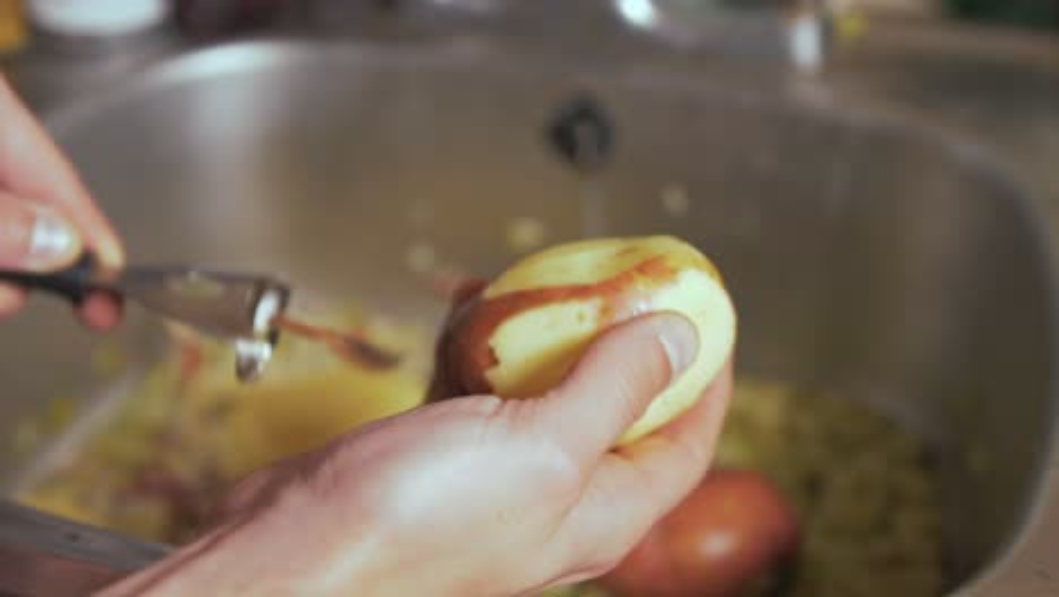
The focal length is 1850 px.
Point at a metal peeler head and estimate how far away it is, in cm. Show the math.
Position in the image: (216, 308)
Opposite edges: (123, 272), (277, 331)
Size in pixels = √((277 - 123)² + (331 - 272)²) = 165 px
True size ≈ 5.4 cm
Depth = focal length × true size / size in pixels = 1850 × 5.4 / 165 = 60.5 cm
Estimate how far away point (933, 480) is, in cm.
80.3
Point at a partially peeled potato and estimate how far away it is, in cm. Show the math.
Position in the image: (578, 313)
Opposite edges: (440, 342), (727, 297)
Size in pixels = √((727 - 440)² + (342 - 297)²) = 291 px
True size ≈ 8.2 cm
Depth = focal length × true size / size in pixels = 1850 × 8.2 / 291 = 52.1 cm
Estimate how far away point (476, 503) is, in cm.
46.8
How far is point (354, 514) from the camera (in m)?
0.46
